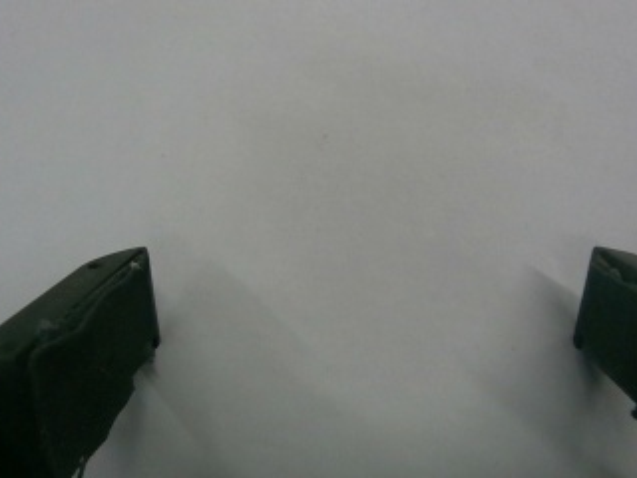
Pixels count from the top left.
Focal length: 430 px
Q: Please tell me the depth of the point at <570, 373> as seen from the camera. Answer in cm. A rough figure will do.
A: Approximately 10 centimeters.
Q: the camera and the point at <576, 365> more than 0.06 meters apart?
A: Yes.
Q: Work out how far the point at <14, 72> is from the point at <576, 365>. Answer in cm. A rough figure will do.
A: Approximately 18 centimeters.
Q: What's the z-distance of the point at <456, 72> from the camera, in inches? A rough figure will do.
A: Approximately 5 inches.
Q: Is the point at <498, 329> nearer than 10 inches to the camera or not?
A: Yes.
